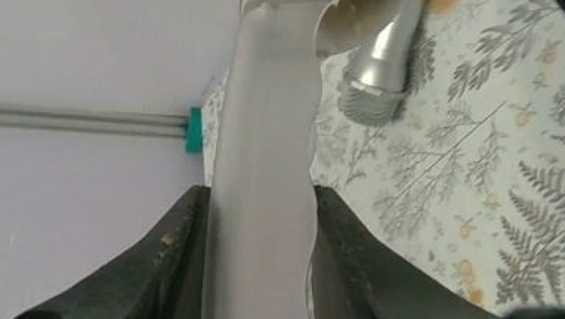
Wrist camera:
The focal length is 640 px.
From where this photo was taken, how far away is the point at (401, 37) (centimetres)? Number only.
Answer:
48.0
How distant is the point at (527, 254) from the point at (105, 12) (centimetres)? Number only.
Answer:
59.4
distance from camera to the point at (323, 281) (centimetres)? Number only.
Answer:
11.9
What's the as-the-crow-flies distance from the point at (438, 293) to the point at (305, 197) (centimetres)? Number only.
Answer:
5.1
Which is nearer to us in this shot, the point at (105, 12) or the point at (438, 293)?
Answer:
point at (438, 293)
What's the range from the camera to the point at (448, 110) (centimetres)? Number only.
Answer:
45.9
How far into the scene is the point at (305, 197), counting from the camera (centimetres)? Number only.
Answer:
13.3
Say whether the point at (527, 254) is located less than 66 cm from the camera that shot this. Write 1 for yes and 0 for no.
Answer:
1
